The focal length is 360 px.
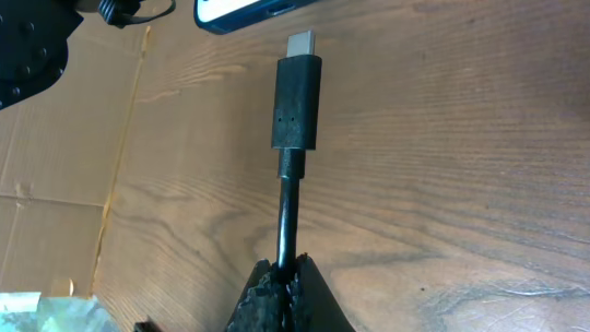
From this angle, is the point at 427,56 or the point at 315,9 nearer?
the point at 427,56

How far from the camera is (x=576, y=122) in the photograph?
0.197 metres

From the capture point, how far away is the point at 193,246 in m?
0.480

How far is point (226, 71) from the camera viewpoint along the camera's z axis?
0.509 m

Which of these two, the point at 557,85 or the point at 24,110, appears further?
the point at 24,110

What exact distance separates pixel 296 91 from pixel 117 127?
850 mm

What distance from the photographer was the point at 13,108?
27.61 inches

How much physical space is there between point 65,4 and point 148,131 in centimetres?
54.9

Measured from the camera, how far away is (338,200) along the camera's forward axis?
12.14 inches

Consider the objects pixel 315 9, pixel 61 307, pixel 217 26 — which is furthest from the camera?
pixel 61 307

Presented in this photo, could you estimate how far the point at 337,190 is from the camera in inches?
12.27

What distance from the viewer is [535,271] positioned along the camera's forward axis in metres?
0.197

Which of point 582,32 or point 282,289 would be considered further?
point 582,32

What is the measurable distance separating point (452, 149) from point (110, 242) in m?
0.742

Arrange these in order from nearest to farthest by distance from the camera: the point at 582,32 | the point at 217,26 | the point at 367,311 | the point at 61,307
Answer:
the point at 217,26 < the point at 582,32 < the point at 367,311 < the point at 61,307

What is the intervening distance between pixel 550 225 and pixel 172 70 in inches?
25.68

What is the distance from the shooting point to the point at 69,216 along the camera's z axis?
0.772 m

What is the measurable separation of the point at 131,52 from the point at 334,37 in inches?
26.64

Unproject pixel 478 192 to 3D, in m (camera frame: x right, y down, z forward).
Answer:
(0.114, 0.017, 0.227)

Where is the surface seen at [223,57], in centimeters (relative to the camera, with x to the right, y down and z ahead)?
(-10.8, -16.4, 52.7)

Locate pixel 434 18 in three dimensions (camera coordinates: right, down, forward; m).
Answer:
(0.106, -0.113, 0.274)

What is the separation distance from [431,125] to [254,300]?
222 millimetres

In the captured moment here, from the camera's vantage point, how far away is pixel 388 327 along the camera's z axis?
253 millimetres
